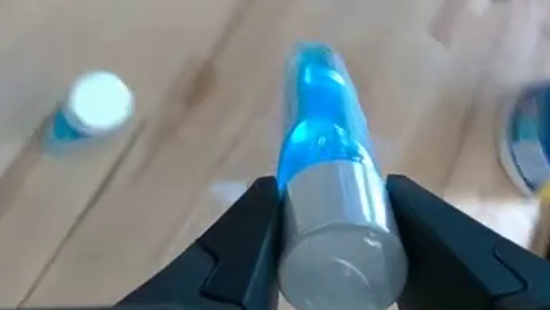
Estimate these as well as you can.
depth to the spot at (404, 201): 0.092 meters
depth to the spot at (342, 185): 0.092 meters
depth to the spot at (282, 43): 0.345 meters
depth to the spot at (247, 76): 0.331 meters
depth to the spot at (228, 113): 0.323 meters
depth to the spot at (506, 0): 0.462 meters
